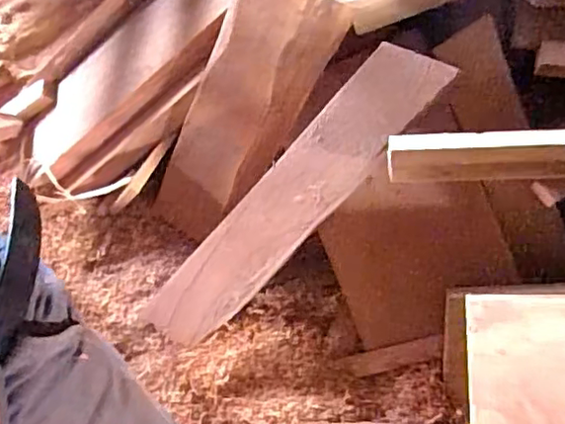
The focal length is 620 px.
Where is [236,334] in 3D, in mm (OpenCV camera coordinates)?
(-87, 232, 1192)

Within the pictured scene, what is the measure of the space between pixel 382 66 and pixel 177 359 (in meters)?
0.638

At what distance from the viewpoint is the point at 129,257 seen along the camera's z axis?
4.331 ft

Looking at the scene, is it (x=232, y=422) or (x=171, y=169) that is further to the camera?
(x=171, y=169)

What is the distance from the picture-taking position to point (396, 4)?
1.014 metres

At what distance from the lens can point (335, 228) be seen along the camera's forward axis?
118.9cm

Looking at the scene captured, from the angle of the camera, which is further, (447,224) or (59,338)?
(447,224)

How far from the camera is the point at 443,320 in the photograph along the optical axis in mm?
1103

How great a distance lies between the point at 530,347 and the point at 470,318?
9.1 cm

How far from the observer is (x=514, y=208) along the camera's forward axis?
3.336ft

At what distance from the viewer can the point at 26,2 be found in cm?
161.3

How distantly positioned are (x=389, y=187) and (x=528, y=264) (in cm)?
27.1

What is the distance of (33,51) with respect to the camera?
5.167ft

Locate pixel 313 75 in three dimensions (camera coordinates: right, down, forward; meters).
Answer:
(0.053, -0.230, 1.040)

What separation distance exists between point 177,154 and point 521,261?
2.220 feet

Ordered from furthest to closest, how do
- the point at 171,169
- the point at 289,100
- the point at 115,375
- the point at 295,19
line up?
1. the point at 171,169
2. the point at 289,100
3. the point at 295,19
4. the point at 115,375

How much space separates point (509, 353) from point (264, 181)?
1.550ft

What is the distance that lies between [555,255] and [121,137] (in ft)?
2.789

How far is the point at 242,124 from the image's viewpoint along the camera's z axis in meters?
1.152

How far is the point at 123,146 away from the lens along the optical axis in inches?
49.85

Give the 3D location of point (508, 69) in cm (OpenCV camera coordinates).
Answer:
(38.8, -24.5, 105.2)

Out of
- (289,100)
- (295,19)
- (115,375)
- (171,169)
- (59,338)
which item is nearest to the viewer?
(59,338)

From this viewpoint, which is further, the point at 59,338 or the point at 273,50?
the point at 273,50
